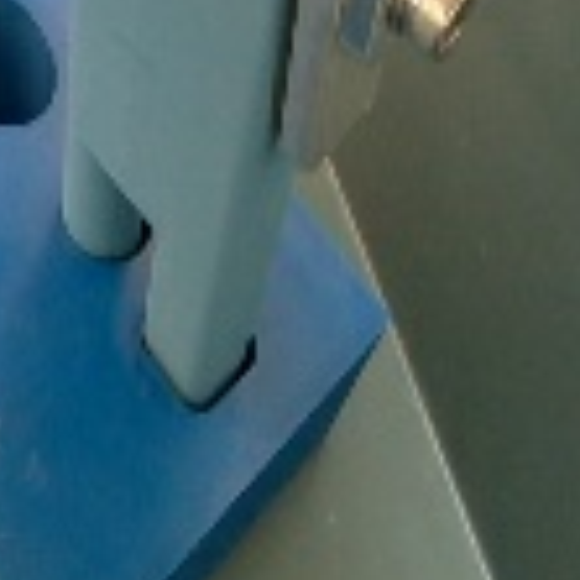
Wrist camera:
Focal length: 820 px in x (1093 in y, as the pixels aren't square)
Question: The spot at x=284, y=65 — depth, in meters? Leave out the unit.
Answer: 0.130

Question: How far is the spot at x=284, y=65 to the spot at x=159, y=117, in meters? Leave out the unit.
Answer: 0.032

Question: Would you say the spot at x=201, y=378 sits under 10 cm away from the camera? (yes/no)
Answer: no

